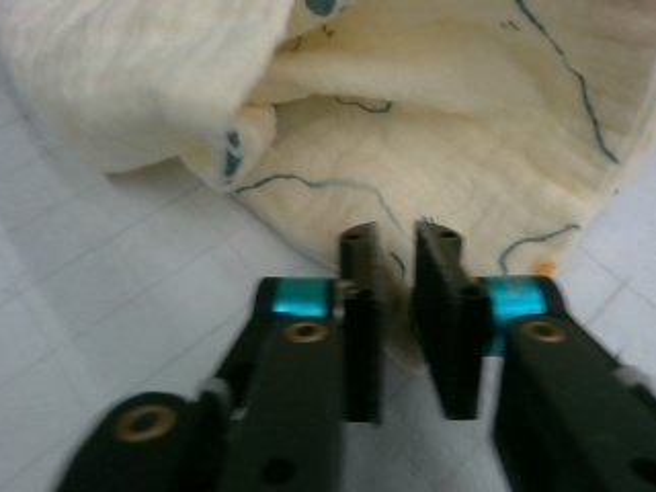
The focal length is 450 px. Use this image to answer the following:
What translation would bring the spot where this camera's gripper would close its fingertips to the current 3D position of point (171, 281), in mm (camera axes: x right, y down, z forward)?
(-54, 1, 4)

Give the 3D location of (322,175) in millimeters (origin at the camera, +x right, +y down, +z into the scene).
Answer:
(-1, -20, 126)

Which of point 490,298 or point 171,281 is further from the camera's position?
point 171,281

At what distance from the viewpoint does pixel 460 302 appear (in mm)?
71

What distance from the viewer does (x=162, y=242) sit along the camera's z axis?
4.79 inches

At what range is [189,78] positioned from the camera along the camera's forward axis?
9.1 centimetres

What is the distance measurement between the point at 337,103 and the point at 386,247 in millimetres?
56

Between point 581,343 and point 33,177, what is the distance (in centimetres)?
14.6

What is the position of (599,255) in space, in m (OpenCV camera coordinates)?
(0.074, 0.002, 0.117)

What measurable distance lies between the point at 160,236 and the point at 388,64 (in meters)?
0.078

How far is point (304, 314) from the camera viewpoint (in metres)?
0.075

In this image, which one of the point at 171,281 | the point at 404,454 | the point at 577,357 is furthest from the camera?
the point at 171,281

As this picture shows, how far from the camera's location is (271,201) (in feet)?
0.406

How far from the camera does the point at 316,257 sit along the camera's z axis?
0.348ft

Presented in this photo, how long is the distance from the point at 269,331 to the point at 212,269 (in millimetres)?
49

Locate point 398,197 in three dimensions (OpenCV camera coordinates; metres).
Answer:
(0.017, -0.012, 0.107)

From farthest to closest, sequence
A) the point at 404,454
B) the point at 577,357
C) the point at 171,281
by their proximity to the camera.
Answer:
the point at 171,281 > the point at 404,454 > the point at 577,357

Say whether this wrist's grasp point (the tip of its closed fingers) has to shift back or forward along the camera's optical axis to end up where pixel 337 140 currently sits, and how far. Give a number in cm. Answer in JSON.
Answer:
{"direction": "forward", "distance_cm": 1.9}

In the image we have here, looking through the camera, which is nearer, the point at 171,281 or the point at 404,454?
the point at 404,454

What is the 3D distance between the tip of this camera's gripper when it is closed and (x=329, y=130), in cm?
4.9

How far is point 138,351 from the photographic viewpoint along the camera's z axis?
107mm

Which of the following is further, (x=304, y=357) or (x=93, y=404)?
(x=93, y=404)

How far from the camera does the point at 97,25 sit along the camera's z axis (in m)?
0.101

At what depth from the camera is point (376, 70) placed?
121 mm

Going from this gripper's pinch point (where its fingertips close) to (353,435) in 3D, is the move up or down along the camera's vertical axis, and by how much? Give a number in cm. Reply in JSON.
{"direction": "down", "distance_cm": 3.3}

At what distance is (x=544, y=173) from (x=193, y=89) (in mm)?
90
